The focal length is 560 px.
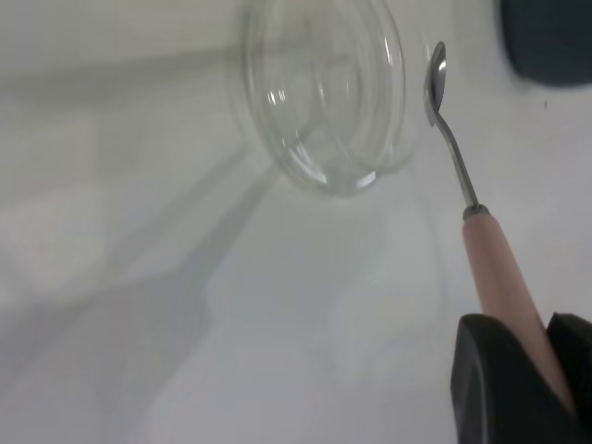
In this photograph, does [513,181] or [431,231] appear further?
[513,181]

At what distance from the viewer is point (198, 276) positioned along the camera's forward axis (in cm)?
19.5

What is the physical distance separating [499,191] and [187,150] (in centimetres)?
24.5

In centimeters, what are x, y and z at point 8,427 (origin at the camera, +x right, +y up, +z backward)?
(-7.7, -5.3, -15.1)

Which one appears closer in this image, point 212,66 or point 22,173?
point 22,173

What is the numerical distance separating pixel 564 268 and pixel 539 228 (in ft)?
0.219

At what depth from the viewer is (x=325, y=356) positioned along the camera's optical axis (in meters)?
0.247

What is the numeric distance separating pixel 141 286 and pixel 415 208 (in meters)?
0.164

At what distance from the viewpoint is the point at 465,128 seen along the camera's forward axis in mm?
334

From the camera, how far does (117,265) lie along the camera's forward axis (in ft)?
0.566

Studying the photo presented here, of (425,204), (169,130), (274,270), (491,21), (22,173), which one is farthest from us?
(491,21)

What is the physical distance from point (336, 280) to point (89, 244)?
0.382 ft

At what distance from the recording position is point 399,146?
0.283 metres

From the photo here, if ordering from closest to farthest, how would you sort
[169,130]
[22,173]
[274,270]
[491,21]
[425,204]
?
1. [22,173]
2. [169,130]
3. [274,270]
4. [425,204]
5. [491,21]

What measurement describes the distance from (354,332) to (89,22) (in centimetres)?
16.9

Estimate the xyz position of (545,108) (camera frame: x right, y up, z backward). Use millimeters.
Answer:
(177, 87, -416)

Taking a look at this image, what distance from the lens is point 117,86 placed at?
171 mm

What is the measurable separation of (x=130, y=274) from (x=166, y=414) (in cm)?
4.9

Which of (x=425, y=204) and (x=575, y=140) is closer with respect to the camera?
(x=425, y=204)

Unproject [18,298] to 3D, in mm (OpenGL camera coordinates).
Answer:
(-75, -18, -152)

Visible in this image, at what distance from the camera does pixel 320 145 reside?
0.785 ft

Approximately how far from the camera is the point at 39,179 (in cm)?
15.5

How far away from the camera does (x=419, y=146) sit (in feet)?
0.976
